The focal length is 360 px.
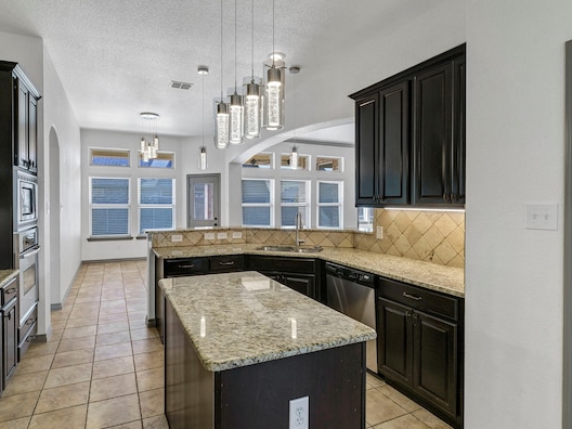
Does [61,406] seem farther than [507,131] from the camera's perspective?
Yes

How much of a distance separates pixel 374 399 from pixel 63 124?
5.25m

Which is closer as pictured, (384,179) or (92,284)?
(384,179)

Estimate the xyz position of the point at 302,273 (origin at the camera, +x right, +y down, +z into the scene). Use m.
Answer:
(0.17, 0.61, 3.73)

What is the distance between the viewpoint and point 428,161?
2.66 metres

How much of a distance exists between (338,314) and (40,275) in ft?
10.8

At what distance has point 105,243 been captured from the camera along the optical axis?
8.11 m

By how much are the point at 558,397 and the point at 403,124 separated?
195cm

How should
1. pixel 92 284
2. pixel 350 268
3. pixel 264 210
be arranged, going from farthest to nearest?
pixel 264 210 → pixel 92 284 → pixel 350 268

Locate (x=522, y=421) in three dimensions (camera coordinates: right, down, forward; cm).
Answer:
(119, 105, 191)

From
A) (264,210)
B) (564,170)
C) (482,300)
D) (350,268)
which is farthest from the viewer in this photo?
(264,210)

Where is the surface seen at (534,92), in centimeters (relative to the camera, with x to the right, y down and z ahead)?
(121, -60, 183)

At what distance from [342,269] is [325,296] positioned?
0.45 metres

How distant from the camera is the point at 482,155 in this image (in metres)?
2.08

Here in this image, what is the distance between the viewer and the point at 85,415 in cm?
240

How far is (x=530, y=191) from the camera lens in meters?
1.85

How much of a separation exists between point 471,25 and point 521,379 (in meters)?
1.95

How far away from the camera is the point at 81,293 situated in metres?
5.47

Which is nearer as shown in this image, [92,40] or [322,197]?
[92,40]

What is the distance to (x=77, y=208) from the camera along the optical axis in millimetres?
6907

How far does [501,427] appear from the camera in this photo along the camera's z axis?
2012mm

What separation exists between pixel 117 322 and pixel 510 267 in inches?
161

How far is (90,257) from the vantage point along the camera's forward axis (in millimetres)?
7973
